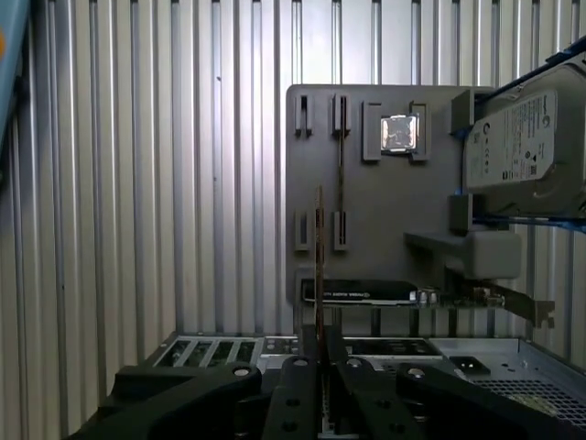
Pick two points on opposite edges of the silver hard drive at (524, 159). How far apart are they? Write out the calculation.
Physical size ≈ 9.6 cm
Opposite edges: (524, 82), (524, 216)
Apparent size = 216 − 82 = 134 px
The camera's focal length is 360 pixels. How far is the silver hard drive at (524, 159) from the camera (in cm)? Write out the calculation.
Depth = focal length × physical size / apparent size = 360 × 9.6 / 134 = 25.8 cm
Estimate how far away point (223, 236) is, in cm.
35.7
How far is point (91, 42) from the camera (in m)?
0.348
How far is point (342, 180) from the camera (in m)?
0.340
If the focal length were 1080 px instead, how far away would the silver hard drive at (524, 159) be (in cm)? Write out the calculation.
Depth = focal length × physical size / apparent size = 1080 × 9.6 / 134 = 77.4 cm
